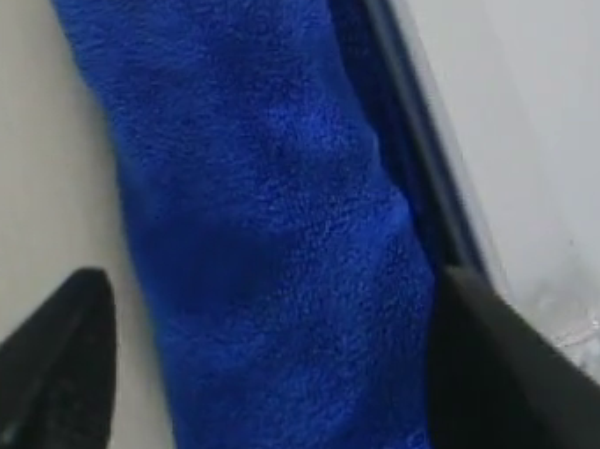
Question: Estimate the straight-line distance from the gripper tips to the cloth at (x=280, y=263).
1. 3.3 centimeters
2. 6.8 centimeters
3. 1.6 centimeters
Answer: 2

